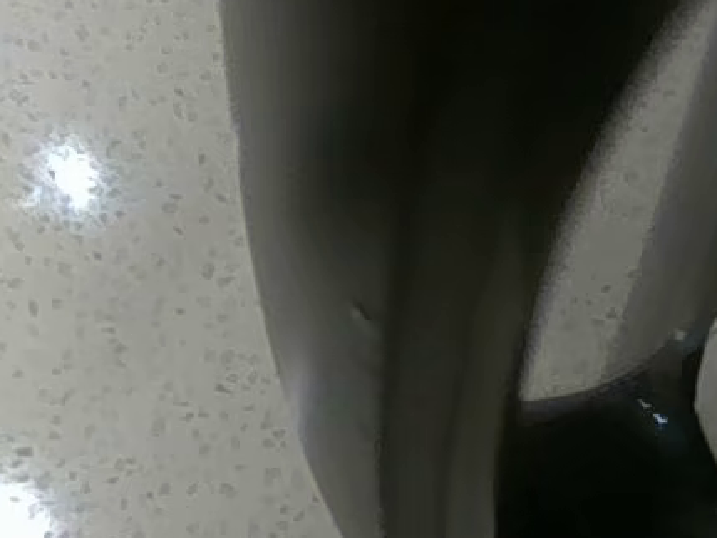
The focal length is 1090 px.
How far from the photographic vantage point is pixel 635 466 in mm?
150

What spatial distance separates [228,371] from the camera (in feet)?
0.887

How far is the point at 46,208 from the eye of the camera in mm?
303

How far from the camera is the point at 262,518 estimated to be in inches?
9.80

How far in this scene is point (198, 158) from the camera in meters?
0.307

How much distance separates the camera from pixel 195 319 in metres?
0.279

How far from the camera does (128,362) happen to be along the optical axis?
0.899ft

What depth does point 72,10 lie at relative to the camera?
34.3cm

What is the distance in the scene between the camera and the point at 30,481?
25.8 cm
